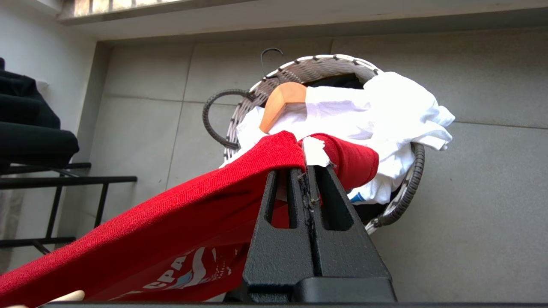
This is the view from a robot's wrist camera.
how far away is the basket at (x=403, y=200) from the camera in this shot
37.3cm
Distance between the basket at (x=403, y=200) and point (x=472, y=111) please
50.4cm
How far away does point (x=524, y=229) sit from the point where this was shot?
62.6cm
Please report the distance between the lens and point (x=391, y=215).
39.6cm
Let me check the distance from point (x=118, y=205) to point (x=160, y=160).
35.2cm
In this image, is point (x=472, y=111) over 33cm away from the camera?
Yes
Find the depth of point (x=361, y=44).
86.0cm
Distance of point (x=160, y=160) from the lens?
124.1cm
